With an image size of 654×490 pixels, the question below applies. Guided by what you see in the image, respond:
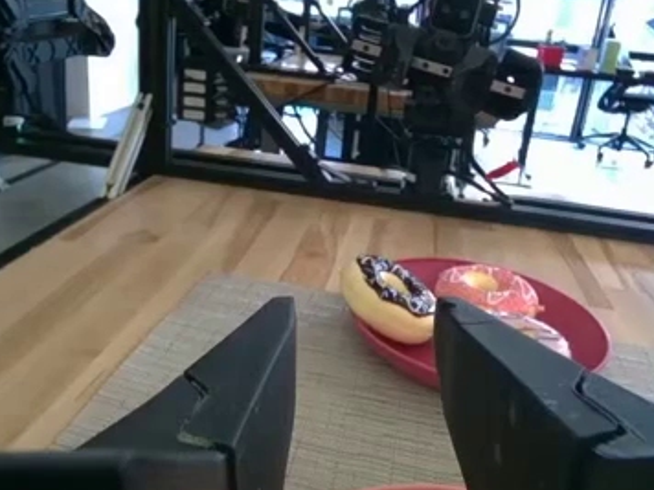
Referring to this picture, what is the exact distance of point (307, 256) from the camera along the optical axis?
0.598 metres

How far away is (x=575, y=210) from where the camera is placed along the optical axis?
30.72 inches

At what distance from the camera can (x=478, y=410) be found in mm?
85

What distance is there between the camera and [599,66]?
11.695ft

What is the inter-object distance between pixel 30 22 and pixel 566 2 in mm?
3581

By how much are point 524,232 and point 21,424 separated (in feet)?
1.899

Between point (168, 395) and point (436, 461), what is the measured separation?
306 millimetres

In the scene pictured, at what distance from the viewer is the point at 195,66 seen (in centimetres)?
77.9

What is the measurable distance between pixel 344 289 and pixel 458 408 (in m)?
0.373

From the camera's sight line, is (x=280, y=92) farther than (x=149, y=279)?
Yes

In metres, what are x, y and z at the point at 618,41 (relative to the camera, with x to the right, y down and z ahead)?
(1.752, -1.229, 3.562)

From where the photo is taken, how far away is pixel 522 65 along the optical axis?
21.62 inches

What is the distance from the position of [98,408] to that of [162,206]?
36.3 cm

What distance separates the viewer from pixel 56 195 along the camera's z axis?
692 millimetres

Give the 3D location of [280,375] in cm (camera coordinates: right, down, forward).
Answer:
(-0.6, 1.8, 8.3)

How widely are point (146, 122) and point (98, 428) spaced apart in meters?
0.499

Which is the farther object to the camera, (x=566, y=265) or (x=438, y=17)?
(x=566, y=265)

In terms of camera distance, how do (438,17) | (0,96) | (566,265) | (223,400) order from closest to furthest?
(223,400), (438,17), (566,265), (0,96)

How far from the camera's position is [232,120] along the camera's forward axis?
820mm

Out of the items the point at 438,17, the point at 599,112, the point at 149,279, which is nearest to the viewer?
the point at 149,279

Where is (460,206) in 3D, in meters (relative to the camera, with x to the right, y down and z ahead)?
(0.166, -0.048, 0.746)

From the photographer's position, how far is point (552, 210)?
0.771 metres
